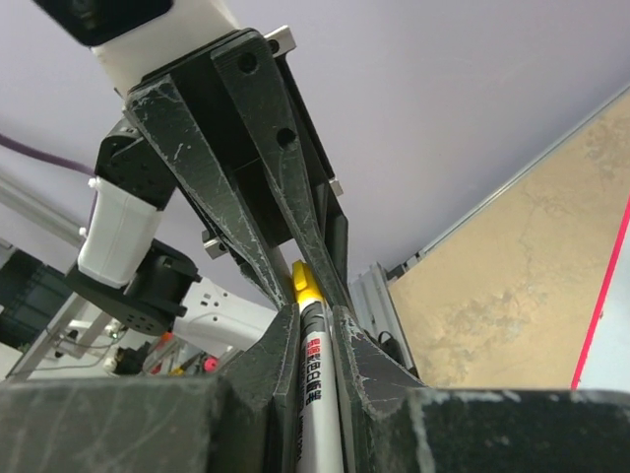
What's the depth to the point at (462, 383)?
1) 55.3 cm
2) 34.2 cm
1)
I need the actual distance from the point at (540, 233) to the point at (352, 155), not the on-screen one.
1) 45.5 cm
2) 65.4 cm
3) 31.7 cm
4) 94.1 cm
3)
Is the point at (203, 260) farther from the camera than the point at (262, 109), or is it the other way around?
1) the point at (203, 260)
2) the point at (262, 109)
1)
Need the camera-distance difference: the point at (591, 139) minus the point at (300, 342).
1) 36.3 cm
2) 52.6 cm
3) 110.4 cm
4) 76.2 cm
2)
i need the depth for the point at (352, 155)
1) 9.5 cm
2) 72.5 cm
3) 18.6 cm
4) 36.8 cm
2)
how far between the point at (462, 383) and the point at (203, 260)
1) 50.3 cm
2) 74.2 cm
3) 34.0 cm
1)
